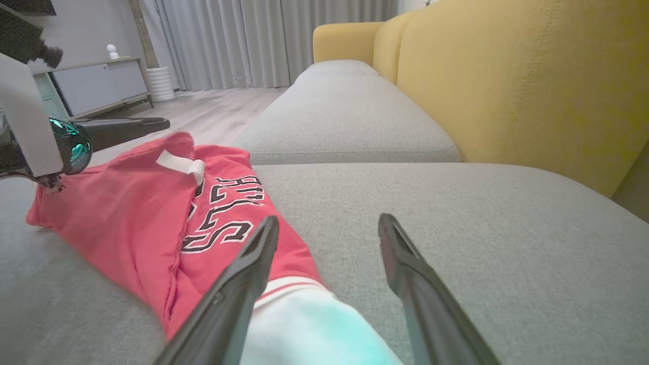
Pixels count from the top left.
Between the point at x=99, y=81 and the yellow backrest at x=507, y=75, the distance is 279.8 cm.
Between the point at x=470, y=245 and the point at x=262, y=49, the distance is 375.5 cm.
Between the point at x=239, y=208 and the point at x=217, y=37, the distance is 388.6 cm.
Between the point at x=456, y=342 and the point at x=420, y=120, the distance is 67.9 cm.
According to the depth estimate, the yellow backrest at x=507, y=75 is 44.7 cm from the camera.
